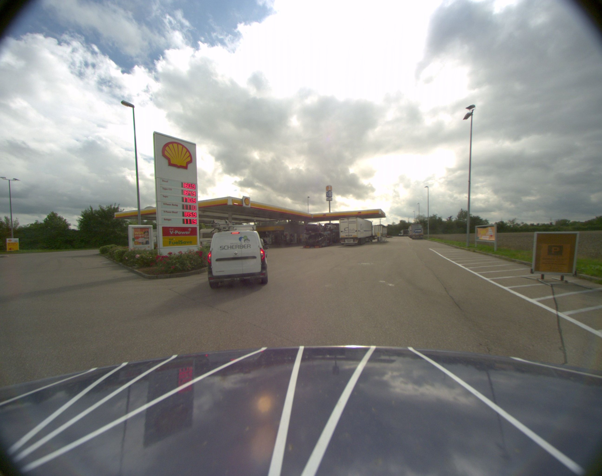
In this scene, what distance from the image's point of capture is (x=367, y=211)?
36.6m

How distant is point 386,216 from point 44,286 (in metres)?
44.8

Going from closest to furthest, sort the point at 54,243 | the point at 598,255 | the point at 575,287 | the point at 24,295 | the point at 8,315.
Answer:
the point at 8,315, the point at 575,287, the point at 24,295, the point at 598,255, the point at 54,243

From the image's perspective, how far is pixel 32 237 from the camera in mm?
39705

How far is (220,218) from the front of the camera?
1512 inches

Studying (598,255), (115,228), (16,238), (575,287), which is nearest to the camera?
(575,287)

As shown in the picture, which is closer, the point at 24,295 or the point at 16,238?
the point at 24,295

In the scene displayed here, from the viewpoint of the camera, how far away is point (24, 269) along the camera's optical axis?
13865mm

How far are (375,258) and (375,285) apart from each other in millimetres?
7772

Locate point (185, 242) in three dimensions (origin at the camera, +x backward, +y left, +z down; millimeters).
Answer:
(-11773, 6485, 93)

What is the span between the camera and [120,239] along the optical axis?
157 feet

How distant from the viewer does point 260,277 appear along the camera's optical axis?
20.8 ft

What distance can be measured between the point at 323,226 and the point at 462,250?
58.7 feet

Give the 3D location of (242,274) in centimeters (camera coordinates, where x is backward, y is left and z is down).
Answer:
(-624, 176, 102)

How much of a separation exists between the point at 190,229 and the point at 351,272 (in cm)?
911

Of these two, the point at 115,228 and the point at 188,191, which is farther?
the point at 115,228

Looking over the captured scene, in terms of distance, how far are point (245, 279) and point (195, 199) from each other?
8.17 m

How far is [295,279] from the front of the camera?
8.30m

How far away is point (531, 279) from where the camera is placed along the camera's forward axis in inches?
283

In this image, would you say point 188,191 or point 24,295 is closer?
point 24,295

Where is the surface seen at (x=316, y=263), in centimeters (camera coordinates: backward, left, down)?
(-1256, -83, 139)

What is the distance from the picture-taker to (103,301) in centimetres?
614

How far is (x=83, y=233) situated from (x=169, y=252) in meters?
51.3
